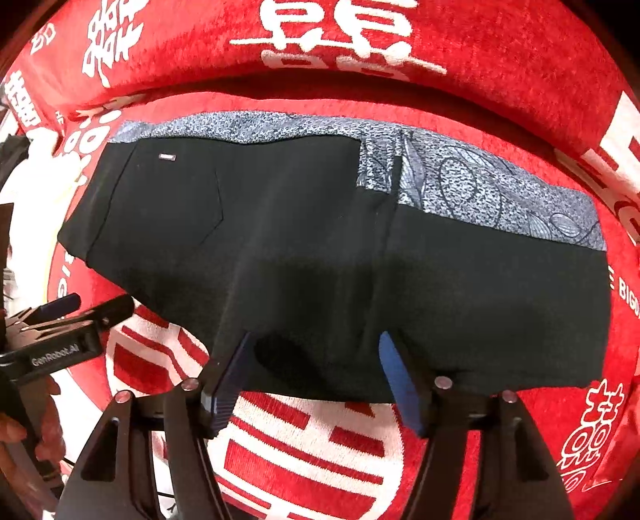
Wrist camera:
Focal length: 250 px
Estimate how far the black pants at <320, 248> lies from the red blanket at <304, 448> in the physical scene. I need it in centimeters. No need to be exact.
14

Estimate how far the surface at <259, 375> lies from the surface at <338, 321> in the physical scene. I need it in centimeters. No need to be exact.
6

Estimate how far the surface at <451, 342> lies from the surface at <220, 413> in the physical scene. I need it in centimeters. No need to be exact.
12

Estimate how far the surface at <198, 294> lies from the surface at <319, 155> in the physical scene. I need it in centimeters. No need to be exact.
13

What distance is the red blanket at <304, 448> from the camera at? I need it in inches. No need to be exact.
5

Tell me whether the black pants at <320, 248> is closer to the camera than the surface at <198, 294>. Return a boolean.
True

